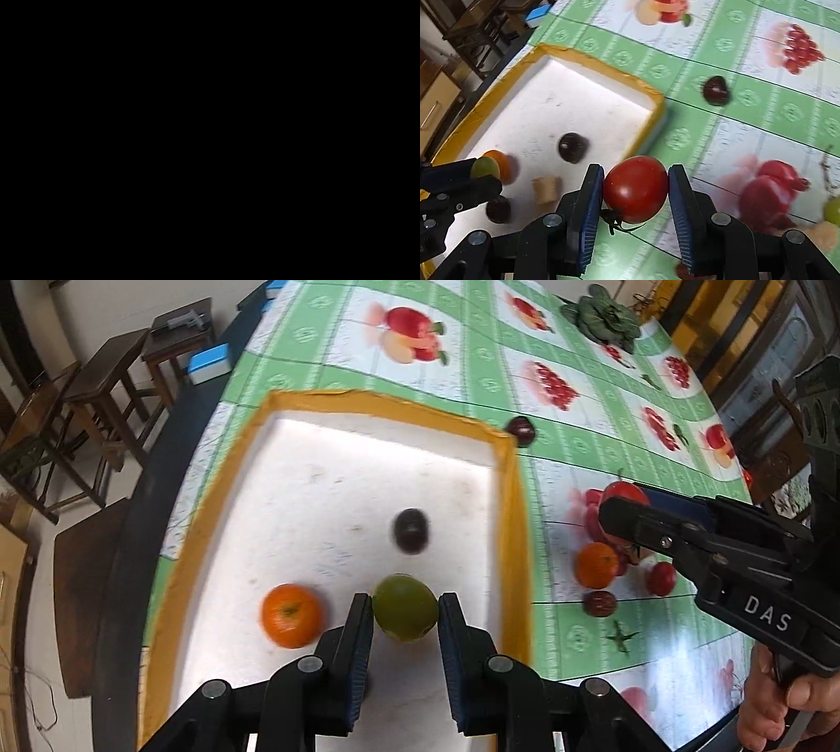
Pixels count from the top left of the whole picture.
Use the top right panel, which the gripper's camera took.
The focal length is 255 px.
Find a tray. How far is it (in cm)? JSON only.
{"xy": [652, 98], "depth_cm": 22.2}
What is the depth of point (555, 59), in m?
0.315
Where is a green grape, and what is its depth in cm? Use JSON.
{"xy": [837, 209], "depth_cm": 14.3}
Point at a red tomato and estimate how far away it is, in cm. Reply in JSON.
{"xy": [636, 195], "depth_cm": 10.7}
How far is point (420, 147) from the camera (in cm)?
122.0
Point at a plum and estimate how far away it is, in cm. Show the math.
Location: (717, 91)
Edges: (709, 77), (722, 107)
Apparent size = sqrt((722 - 709)**2 + (107 - 77)**2) = 33 px
Real size ~ 3.2 cm
Distance = focal length * real size / apparent size = 255 * 3.2 / 33 = 24.7 cm
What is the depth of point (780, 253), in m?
0.062
